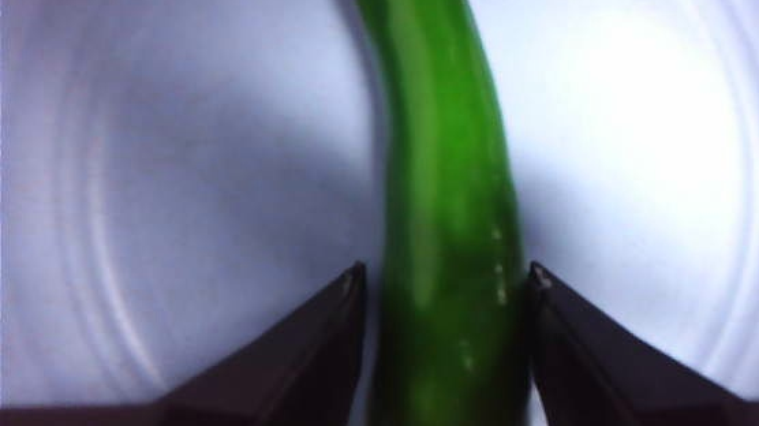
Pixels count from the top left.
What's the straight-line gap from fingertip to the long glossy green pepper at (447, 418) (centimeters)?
2.9
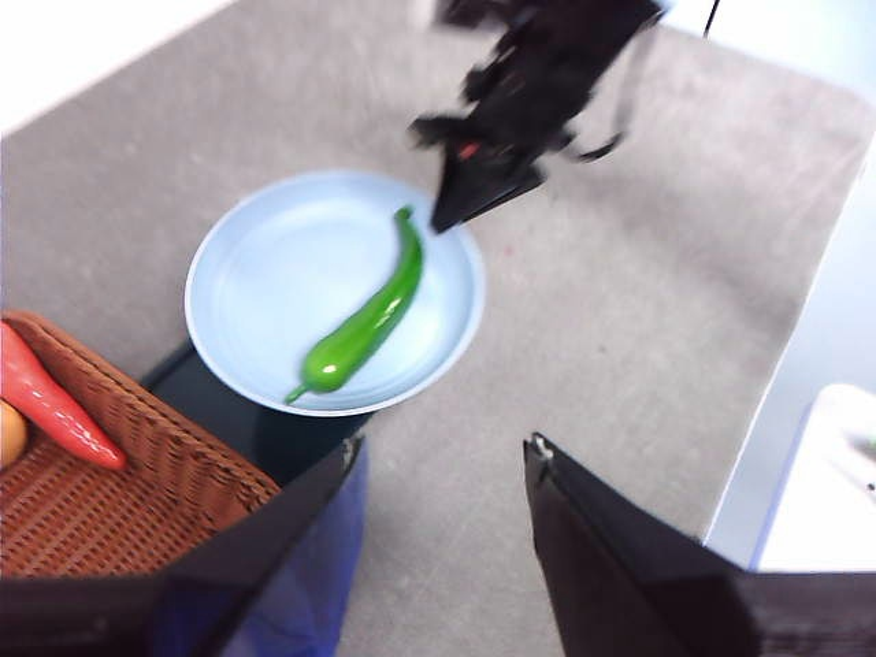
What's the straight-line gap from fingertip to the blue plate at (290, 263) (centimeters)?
41.2
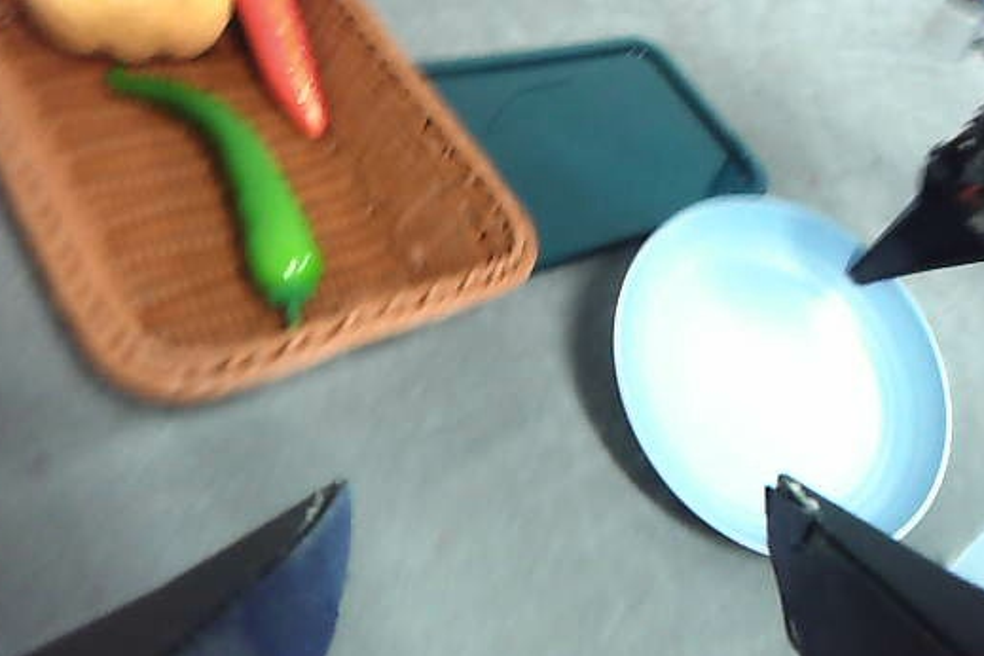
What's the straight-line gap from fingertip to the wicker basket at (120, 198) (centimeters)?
33.6
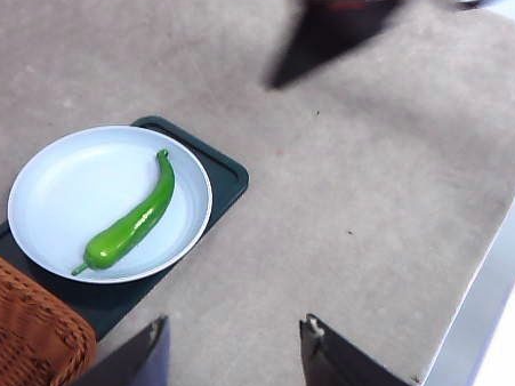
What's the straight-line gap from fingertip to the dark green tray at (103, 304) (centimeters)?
37.5
